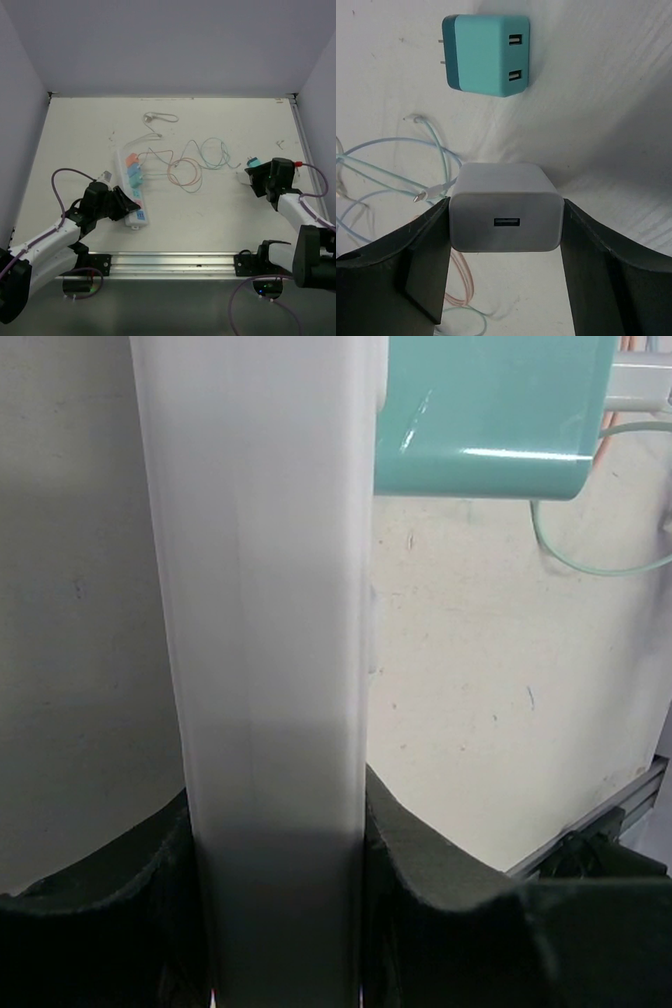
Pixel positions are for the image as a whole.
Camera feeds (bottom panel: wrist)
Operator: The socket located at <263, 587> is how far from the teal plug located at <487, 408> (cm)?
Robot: 5.3 cm
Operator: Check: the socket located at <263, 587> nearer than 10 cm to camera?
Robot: yes
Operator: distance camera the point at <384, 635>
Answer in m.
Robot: 0.207 m
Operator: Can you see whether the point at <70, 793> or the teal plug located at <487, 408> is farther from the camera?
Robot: the point at <70, 793>
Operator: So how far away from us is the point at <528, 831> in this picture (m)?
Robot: 0.402 m
